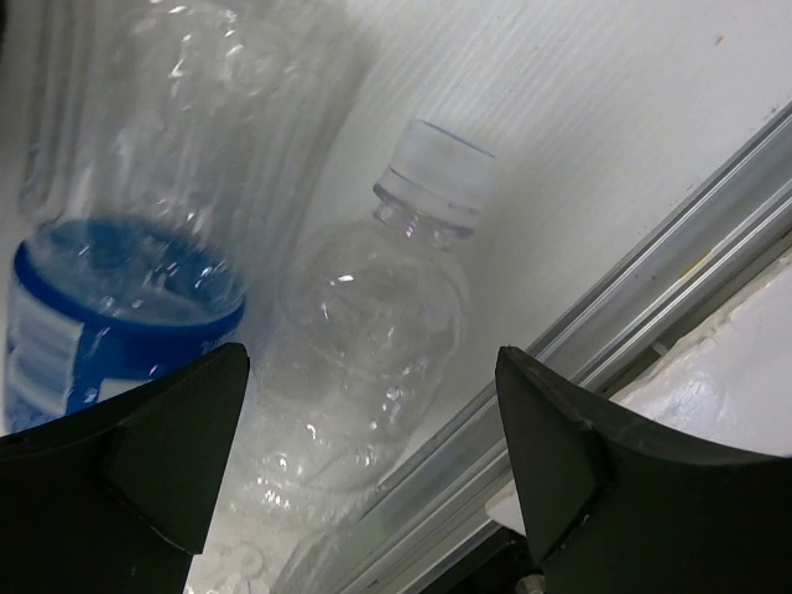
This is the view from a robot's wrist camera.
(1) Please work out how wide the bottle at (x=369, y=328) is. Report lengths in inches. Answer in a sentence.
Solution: The span of the bottle at (x=369, y=328) from edge to edge is 3.0 inches.
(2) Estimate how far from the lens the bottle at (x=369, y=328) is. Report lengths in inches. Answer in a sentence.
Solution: The bottle at (x=369, y=328) lies at roughly 7.8 inches from the camera.
